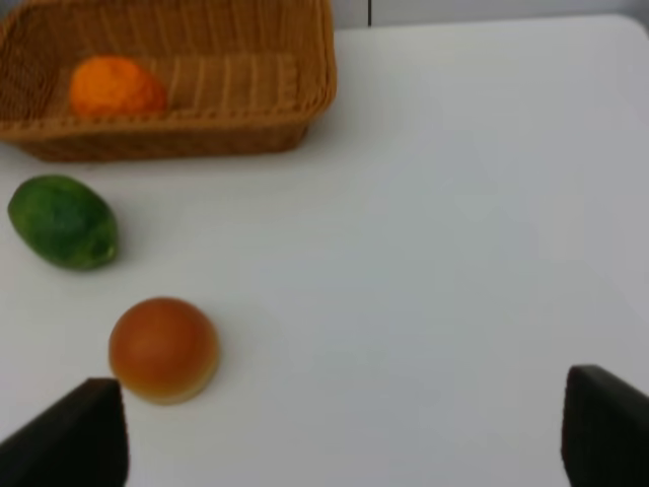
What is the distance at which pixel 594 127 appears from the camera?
542 millimetres

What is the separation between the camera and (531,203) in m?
0.489

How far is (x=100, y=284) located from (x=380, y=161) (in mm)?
243

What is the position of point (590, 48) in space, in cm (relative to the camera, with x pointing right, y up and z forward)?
(25.9, 19.4, 61.4)

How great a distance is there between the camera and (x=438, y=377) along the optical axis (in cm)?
39.9

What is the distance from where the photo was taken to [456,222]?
479 millimetres

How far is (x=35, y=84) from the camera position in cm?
57.9

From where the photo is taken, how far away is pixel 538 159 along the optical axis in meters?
0.519

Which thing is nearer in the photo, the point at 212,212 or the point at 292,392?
the point at 292,392

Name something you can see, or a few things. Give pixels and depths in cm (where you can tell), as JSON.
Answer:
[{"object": "green fruit", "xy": [64, 222], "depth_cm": 42.3}, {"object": "red-orange peach-like fruit", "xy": [163, 348], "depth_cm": 36.5}, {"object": "orange", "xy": [115, 87], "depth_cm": 47.2}, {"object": "light orange-tan basket", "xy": [203, 106]}]

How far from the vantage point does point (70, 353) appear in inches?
16.49

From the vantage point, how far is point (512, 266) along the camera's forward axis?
0.451 meters

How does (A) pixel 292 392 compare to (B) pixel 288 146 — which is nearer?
(A) pixel 292 392

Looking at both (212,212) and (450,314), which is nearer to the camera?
(450,314)

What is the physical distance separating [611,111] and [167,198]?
1.295 ft

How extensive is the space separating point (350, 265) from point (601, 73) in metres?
0.327

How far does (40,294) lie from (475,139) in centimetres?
36.9

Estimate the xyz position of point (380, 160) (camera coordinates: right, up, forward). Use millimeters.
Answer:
(46, 72, 524)
